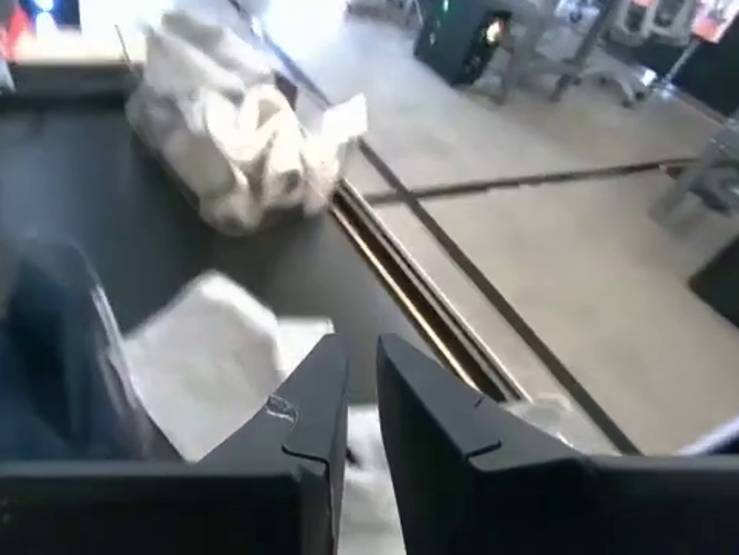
The image puts the spot at pixel (110, 400) at a depth of 29cm.
Seen from the camera, of the spot at pixel (610, 84) and the spot at pixel (705, 170) the further one is the spot at pixel (610, 84).
The estimated depth of the spot at pixel (57, 113) from the camera is 51cm.
Depth-wise, the spot at pixel (538, 205) exceeds the spot at pixel (304, 302) by 203cm.
The distance separating the spot at pixel (705, 170) and the spot at pixel (57, 113) is roughly 294cm.
The spot at pixel (341, 77) is at a depth of 282cm.
Measured point to point, the spot at pixel (304, 302) and the spot at pixel (610, 84) are 436cm apart.
